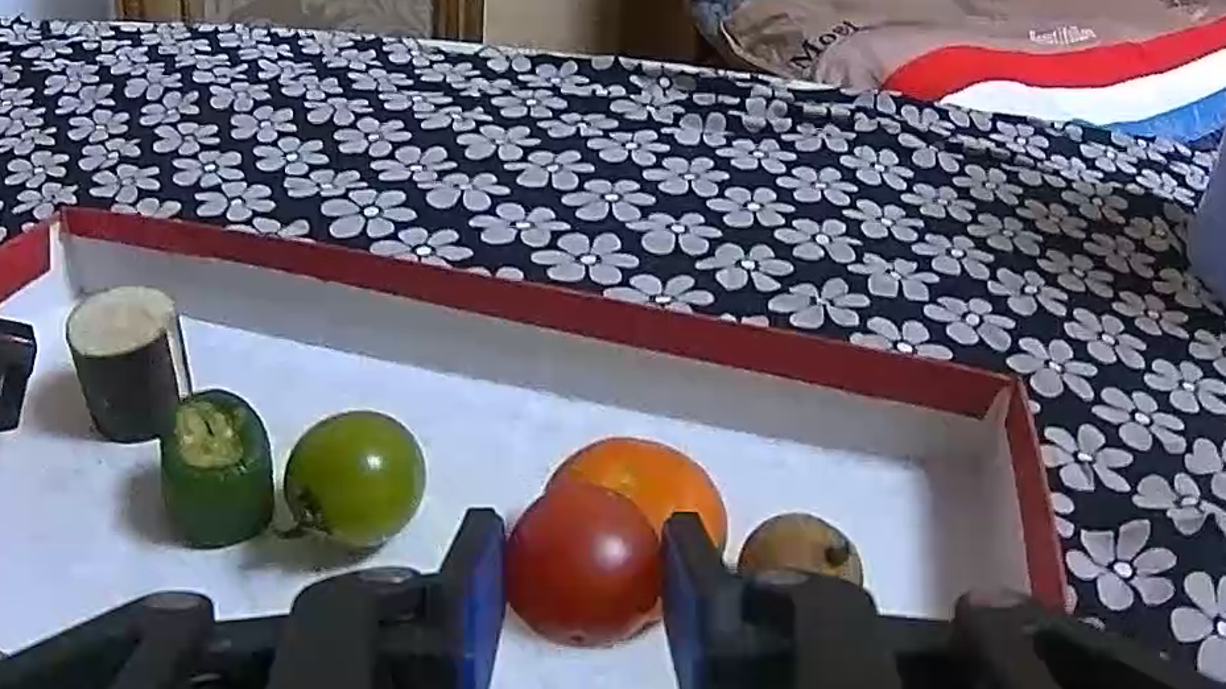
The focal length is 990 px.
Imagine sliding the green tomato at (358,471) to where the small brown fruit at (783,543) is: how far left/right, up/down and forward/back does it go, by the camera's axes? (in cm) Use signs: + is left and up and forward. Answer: -9.7, -1.5, -0.9
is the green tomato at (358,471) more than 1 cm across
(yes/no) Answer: yes
